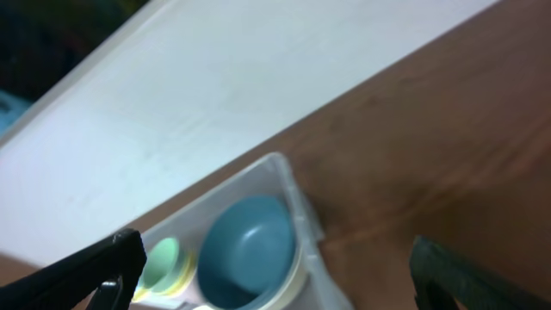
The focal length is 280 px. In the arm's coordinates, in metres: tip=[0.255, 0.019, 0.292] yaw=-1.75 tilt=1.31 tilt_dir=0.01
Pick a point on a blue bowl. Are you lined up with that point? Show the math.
Blue bowl: at (247, 250)
Where the gripper would land if lowered straight down: below the picture
Error right in the picture ≈ -0.228 m
Error up in the picture ≈ 0.183 m
Picture right, in the arm's axes = (cos(yaw), sin(yaw)) = (cos(-1.75), sin(-1.75)) = (-0.178, -0.984)
Picture up, in the arm's axes = (-sin(yaw), cos(yaw)) = (0.984, -0.178)
Move = error right × picture right + error up × picture up = -0.228 × (-0.178, -0.984) + 0.183 × (0.984, -0.178) = (0.221, 0.192) m
New position = tip + move = (0.255, 0.019) + (0.221, 0.192) = (0.476, 0.211) m
Length of the move = √(0.221² + 0.192²) = 0.293 m
Lined up (within 0.02 m)? 0.293 ≥ 0.02, so no
